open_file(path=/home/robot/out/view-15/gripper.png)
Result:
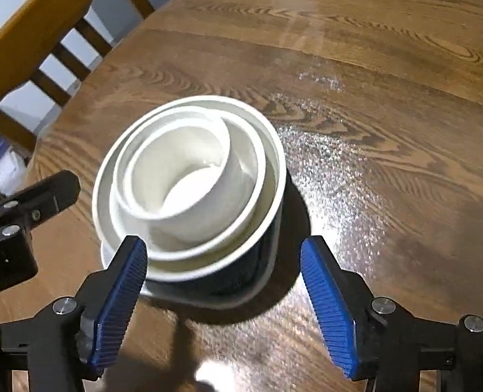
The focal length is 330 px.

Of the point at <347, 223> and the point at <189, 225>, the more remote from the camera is the point at <347, 223>.
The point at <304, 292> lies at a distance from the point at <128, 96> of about 12.1 inches.
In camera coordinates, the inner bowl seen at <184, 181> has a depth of 10.0 inches.
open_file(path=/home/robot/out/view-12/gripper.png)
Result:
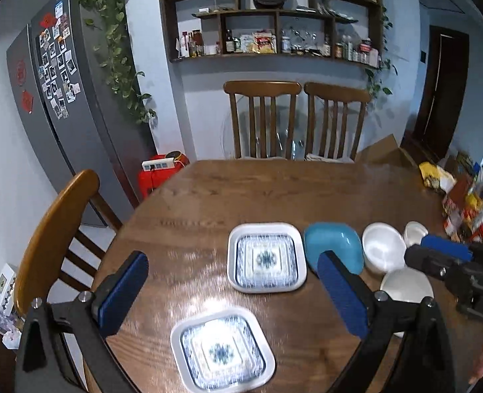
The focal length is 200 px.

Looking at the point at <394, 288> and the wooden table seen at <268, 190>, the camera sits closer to the point at <394, 288>.
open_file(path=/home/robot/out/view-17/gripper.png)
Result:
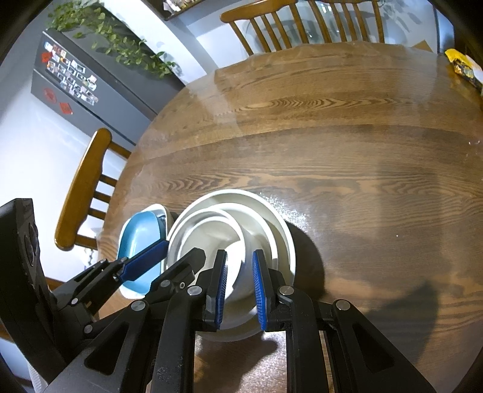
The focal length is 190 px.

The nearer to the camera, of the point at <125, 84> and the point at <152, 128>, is the point at <152, 128>.
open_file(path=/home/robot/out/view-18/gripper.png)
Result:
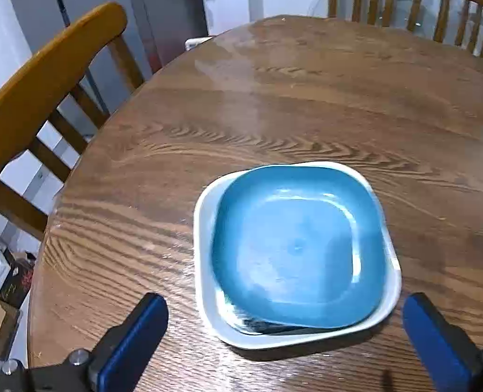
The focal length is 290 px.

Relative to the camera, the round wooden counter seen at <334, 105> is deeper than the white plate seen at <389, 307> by 6.5 inches.
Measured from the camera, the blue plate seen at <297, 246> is 8.6 inches away.
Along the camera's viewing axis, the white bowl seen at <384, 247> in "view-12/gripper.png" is 15.0 inches out.
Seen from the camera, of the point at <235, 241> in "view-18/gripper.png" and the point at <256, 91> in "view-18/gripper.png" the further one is the point at <256, 91> in "view-18/gripper.png".
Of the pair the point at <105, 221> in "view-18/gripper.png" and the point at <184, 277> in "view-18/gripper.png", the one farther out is the point at <105, 221> in "view-18/gripper.png".
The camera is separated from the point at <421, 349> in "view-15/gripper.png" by 2.8 inches.
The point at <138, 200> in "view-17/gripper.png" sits 14.3 inches from the camera.
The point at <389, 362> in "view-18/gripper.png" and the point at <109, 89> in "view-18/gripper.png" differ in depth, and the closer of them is the point at <389, 362> in "view-18/gripper.png".
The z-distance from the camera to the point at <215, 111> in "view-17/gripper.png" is 13.9 inches.
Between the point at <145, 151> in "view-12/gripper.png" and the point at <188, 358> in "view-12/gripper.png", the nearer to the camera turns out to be the point at <188, 358> in "view-12/gripper.png".
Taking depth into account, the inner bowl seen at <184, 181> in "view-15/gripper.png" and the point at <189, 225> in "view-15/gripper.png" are 2.8 inches apart.
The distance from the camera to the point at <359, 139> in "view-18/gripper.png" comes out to 11.6 inches.
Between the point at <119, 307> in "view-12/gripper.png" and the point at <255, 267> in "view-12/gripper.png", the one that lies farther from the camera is the point at <255, 267> in "view-12/gripper.png".
